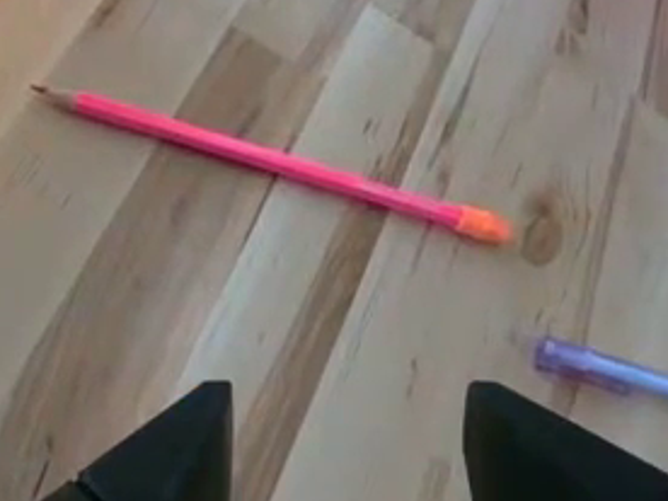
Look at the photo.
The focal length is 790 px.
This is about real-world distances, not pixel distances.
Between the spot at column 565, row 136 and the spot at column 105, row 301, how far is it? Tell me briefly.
21.7 centimeters
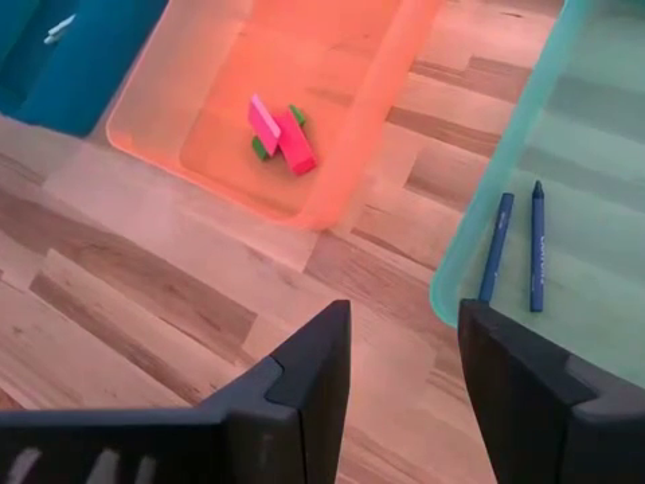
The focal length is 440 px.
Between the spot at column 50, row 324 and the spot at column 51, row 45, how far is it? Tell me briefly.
29.4 centimeters
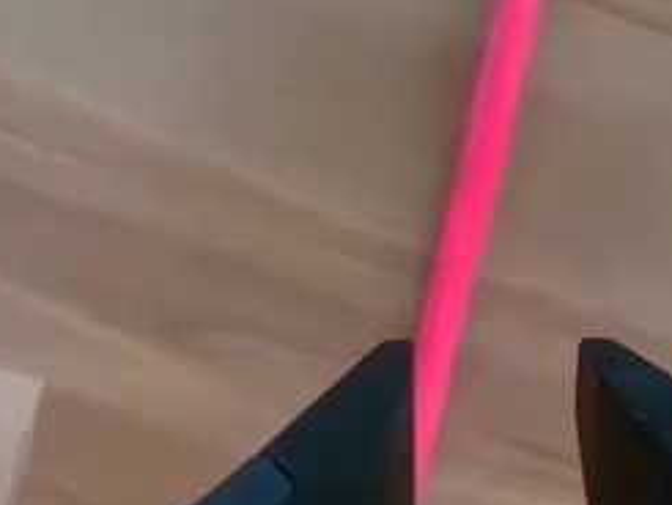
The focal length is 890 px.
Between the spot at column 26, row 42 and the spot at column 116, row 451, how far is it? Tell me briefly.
7.8 centimeters
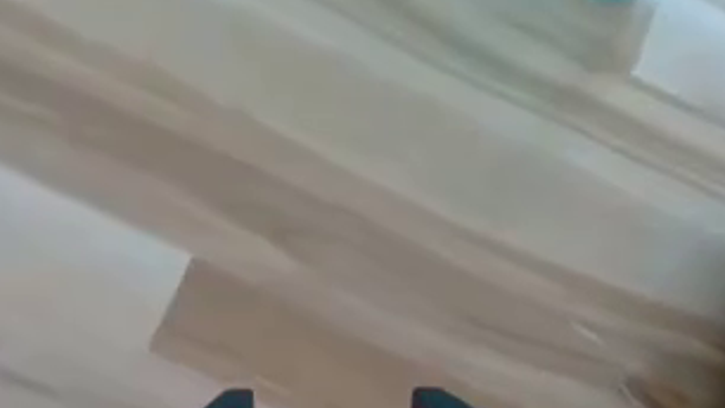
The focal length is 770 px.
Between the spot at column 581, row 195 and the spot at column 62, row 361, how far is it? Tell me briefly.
18.3 centimeters
